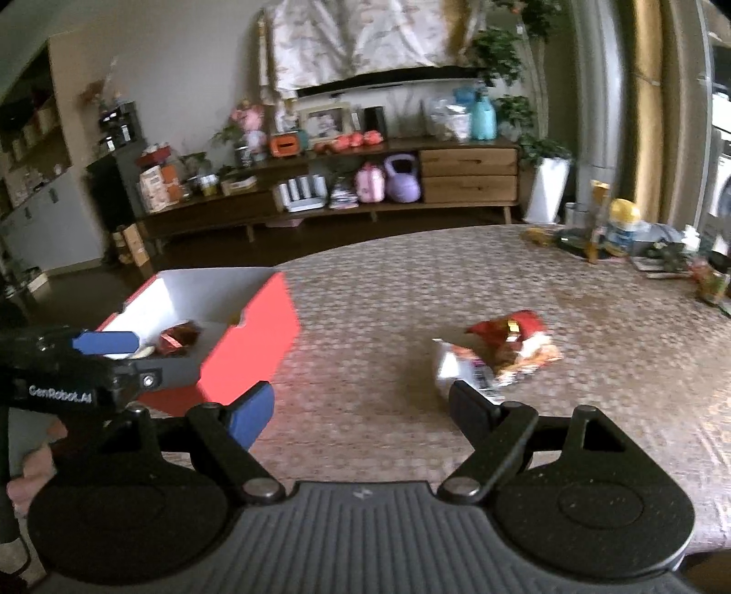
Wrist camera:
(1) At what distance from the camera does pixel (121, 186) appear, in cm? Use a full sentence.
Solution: In this image, the depth of pixel (121, 186) is roughly 190 centimeters.
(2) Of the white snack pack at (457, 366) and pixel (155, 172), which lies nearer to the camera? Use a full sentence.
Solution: Out of the white snack pack at (457, 366) and pixel (155, 172), closest to the camera is the white snack pack at (457, 366).
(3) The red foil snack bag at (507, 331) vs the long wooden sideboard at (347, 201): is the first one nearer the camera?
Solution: yes
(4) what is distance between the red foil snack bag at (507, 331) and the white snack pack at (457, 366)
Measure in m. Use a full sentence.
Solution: The segment joining the red foil snack bag at (507, 331) and the white snack pack at (457, 366) has a length of 0.07 meters.
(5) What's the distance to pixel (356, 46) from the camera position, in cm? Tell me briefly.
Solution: The camera sees pixel (356, 46) at a depth of 141 centimeters.
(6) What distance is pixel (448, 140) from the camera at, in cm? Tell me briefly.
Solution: The camera sees pixel (448, 140) at a depth of 156 centimeters.
